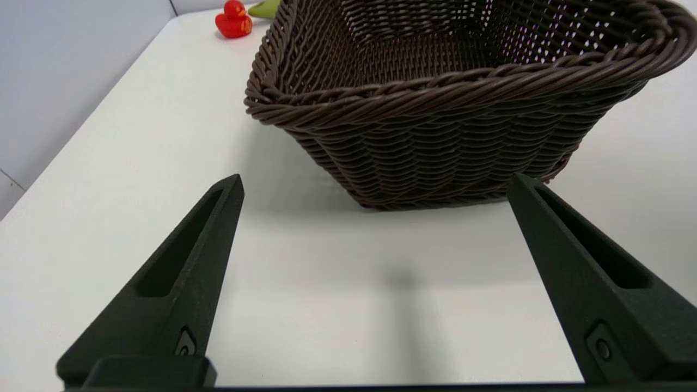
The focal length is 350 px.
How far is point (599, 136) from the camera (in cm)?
25.7
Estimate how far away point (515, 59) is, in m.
0.281
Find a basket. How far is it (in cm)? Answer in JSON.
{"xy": [436, 96], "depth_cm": 13.7}
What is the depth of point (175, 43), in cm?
52.7
